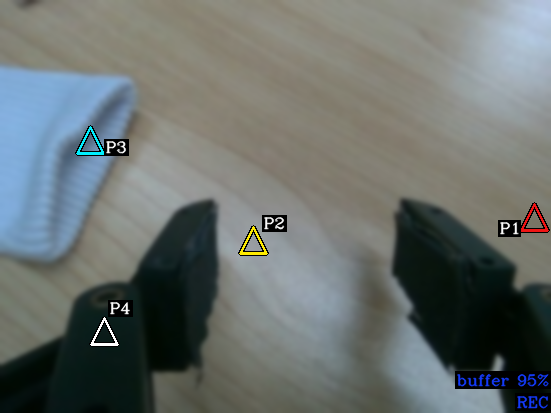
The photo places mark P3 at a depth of 129 mm.
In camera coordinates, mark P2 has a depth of 124 mm.
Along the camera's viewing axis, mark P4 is 57 mm out.
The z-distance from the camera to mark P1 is 129 mm.
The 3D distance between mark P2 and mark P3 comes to 66 mm.
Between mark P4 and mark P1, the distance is 138 mm.
